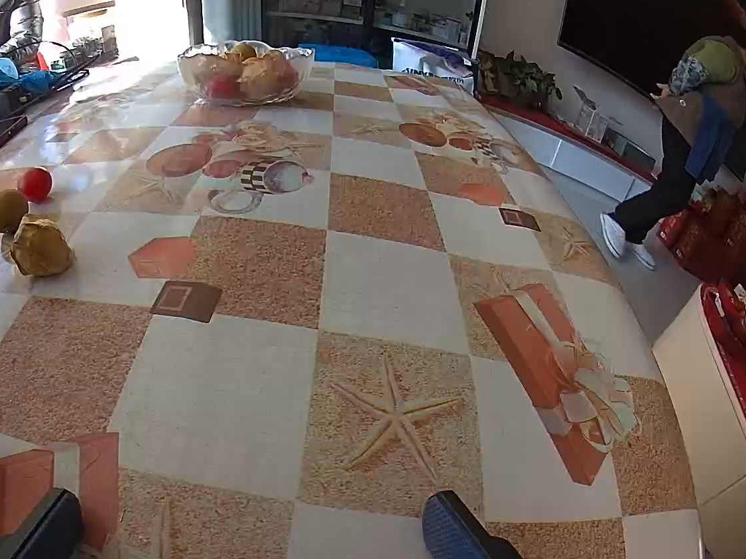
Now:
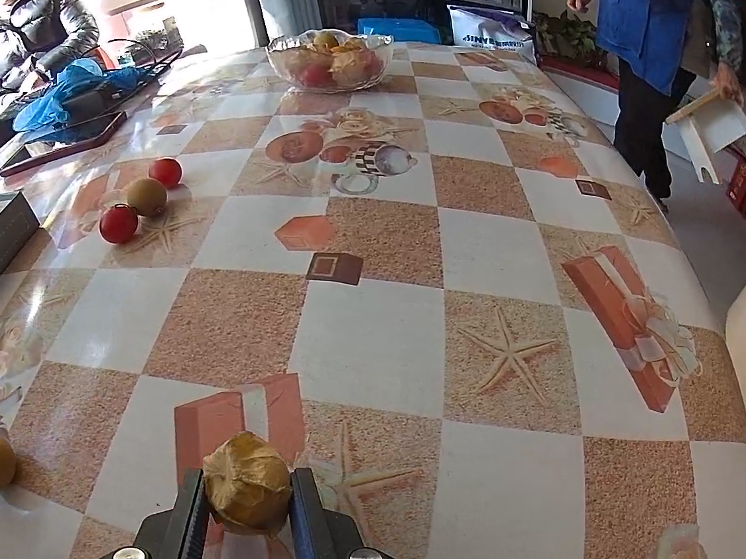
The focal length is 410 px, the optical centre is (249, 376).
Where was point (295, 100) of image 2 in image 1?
[198, 112]
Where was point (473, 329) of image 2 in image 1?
[350, 382]
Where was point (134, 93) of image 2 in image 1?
[45, 97]
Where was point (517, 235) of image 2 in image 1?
[422, 267]
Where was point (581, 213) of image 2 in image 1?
[503, 244]
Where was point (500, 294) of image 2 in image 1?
[390, 338]
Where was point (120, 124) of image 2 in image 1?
[19, 129]
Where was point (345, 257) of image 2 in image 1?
[200, 287]
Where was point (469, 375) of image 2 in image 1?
[337, 444]
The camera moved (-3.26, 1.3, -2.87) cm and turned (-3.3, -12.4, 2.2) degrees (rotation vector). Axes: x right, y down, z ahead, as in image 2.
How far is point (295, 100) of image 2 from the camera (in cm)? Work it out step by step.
In image 1: (198, 112)
Lens distortion: too large to triangulate
Depth: about 31.3 cm
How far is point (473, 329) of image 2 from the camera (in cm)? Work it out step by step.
In image 1: (350, 382)
Lens distortion: too large to triangulate
Depth: about 15.5 cm
